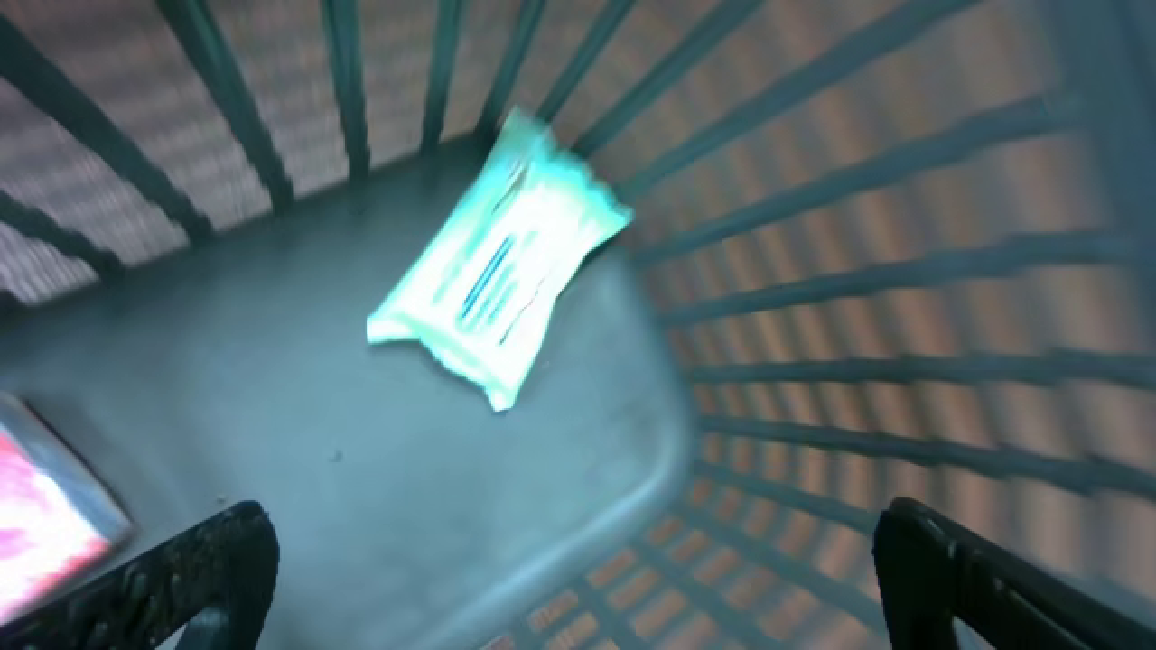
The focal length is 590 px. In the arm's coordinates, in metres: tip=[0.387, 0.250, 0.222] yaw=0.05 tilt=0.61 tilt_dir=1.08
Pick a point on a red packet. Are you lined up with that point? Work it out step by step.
Red packet: at (44, 497)
Where the gripper would land, going straight down: (437, 415)
Gap right in the picture: about -0.143 m
Gap up in the picture: about -0.024 m
Picture right, in the arm's axes = (cos(yaw), sin(yaw)) = (cos(0.05), sin(0.05)) = (0.999, 0.050)
Picture up, in the arm's axes = (-sin(yaw), cos(yaw)) = (-0.050, 0.999)
Move = gap right * picture right + gap up * picture up = -0.143 * (0.999, 0.050) + (-0.024) * (-0.050, 0.999) = (-0.142, -0.031) m
New position = tip + move = (0.387, 0.250) + (-0.142, -0.031) = (0.245, 0.219) m
Length of the move = sqrt((-0.142)^2 + (-0.031)^2) = 0.145 m
Lined up (within 0.02 m)? 0.145 >= 0.02, so no
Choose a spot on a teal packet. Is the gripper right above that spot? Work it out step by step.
Teal packet: at (501, 257)
Where the gripper would land, going straight down: (437, 415)
Gap right in the picture: about 0.025 m
Gap up in the picture: about 0.076 m
Picture right, in the arm's axes = (cos(yaw), sin(yaw)) = (cos(0.05), sin(0.05)) = (0.999, 0.050)
Picture up, in the arm's axes = (-sin(yaw), cos(yaw)) = (-0.050, 0.999)
Move = gap right * picture right + gap up * picture up = 0.025 * (0.999, 0.050) + 0.076 * (-0.050, 0.999) = (0.021, 0.077) m
New position = tip + move = (0.387, 0.250) + (0.021, 0.077) = (0.408, 0.327) m
Length of the move = sqrt(0.021^2 + 0.077^2) = 0.080 m
Lined up (within 0.02 m)? 0.080 >= 0.02, so no
